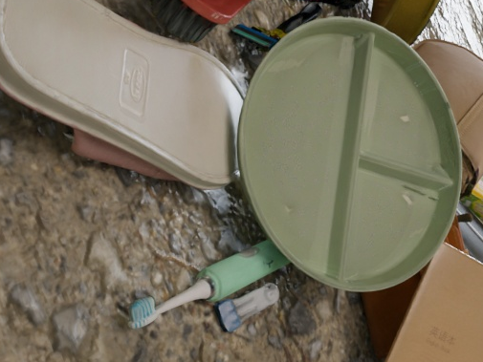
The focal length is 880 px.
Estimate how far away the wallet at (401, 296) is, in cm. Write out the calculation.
Edge pixels: (458, 216), (368, 334)
True size ≈ 13.9 cm
Apparent size = √((458 - 368)² + (334 - 216)²) = 148 px
Depth = focal length · true size / apparent size = 880 · 13.9 / 148 = 82.6 cm
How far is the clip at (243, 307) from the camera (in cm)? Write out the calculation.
Edge pixels: (218, 320), (279, 295)
True size ≈ 5.1 cm
Apparent size = √((279 - 218)² + (320 - 295)²) = 66 px
Depth = focal length · true size / apparent size = 880 · 5.1 / 66 = 68.0 cm
